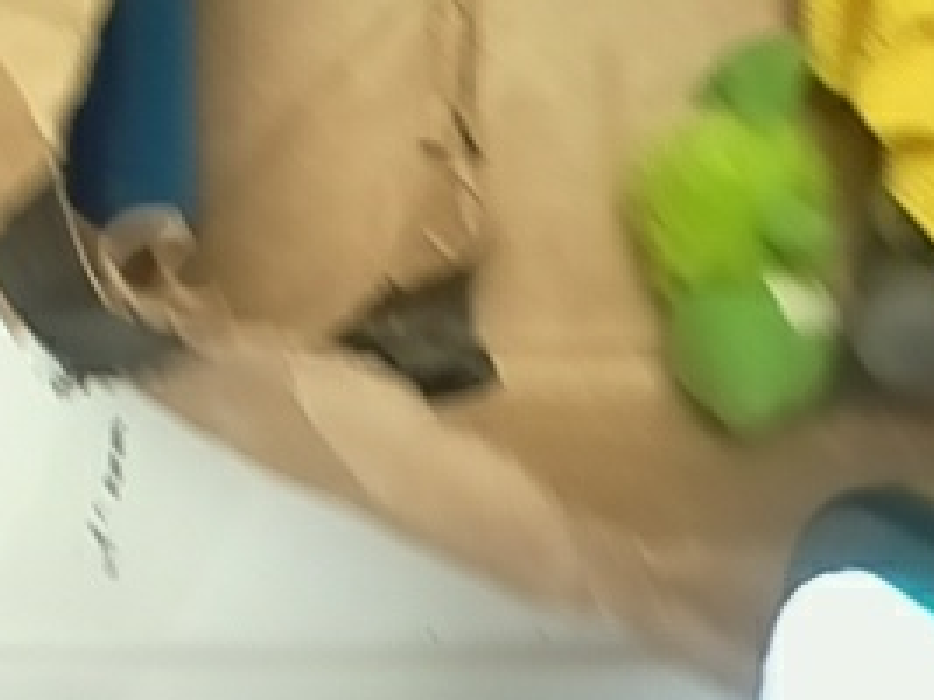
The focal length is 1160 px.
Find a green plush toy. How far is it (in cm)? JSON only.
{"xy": [732, 222], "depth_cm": 22.1}
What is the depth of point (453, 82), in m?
0.251
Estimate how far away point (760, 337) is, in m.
0.221
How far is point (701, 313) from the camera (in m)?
0.227
